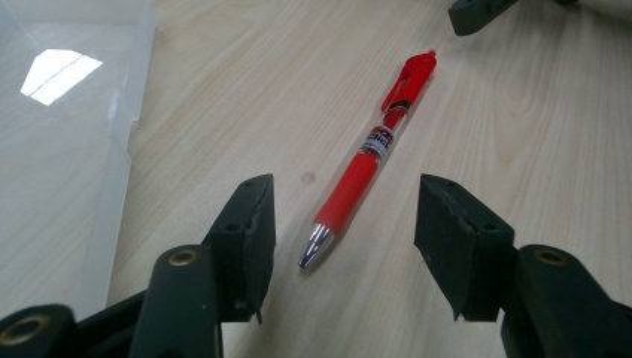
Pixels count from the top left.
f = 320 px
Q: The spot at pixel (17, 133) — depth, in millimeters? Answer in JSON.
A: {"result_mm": 137}
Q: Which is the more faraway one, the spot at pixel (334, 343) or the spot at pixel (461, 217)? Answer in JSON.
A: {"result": "spot at pixel (334, 343)"}
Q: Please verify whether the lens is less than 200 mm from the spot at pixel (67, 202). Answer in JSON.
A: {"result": true}
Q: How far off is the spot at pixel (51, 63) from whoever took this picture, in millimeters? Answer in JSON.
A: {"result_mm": 159}
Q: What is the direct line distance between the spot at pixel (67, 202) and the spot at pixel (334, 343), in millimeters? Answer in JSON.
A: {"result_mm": 115}
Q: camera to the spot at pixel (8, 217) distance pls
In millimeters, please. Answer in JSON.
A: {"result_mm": 120}
